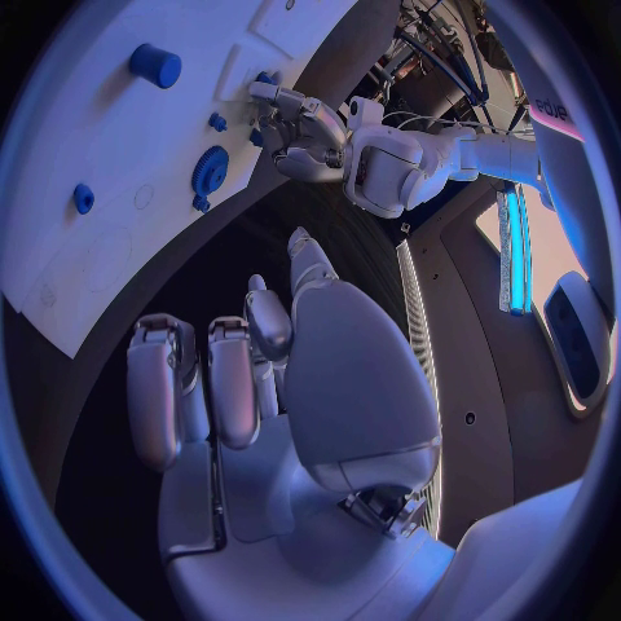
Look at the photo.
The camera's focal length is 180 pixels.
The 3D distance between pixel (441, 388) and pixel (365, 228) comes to 5.5 feet.
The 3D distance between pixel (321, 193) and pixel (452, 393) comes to 6.3 feet.
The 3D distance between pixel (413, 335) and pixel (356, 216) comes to 4.3 feet.
